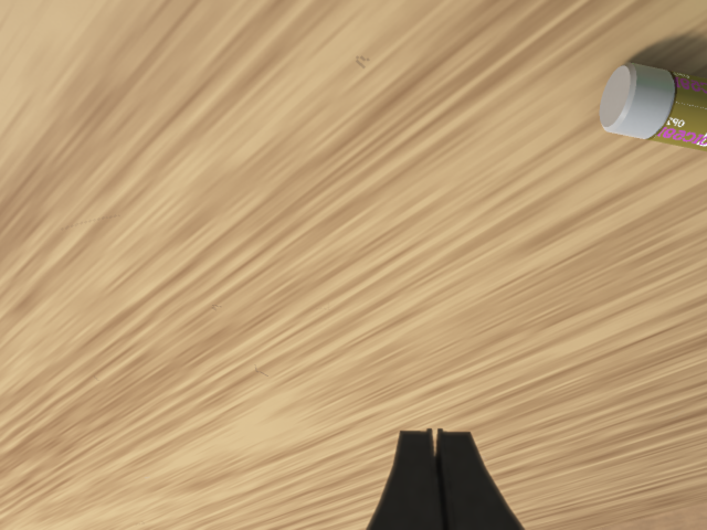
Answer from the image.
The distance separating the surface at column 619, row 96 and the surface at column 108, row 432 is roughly 28 cm.
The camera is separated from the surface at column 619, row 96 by 16 cm.
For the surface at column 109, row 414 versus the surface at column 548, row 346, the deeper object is the surface at column 109, row 414.
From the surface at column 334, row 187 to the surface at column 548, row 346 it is 11 cm.
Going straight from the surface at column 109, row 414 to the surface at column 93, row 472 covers 7 cm.
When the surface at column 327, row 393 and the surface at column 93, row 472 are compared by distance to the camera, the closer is the surface at column 327, row 393.
